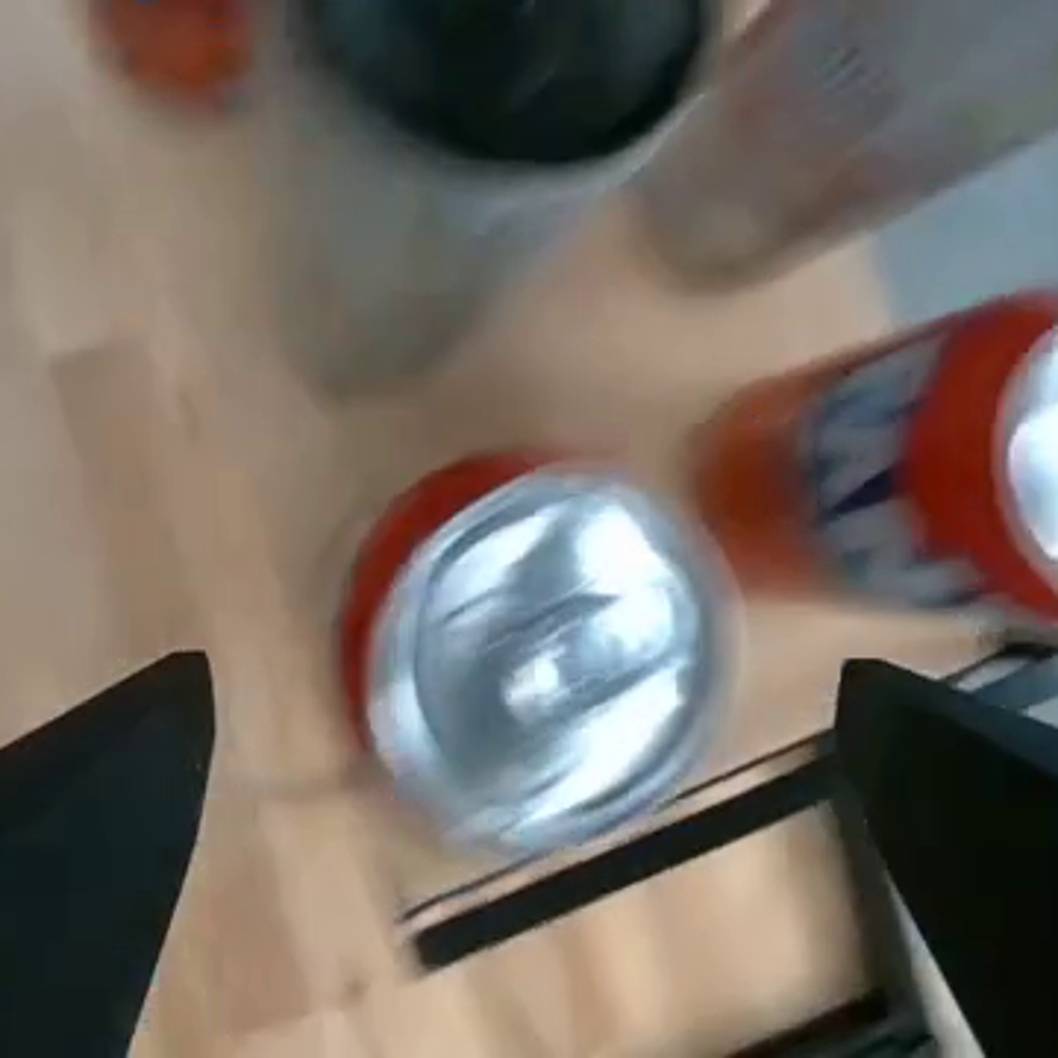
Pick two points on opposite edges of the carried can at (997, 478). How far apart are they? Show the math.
True span ≈ 5.7 cm
Edge pixels: (965, 314), (1026, 619)
Apparent span = √((1026 − 965)² + (619 − 314)²) = 311 px
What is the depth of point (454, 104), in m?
0.107
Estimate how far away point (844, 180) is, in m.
0.199
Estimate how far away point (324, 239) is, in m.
0.146
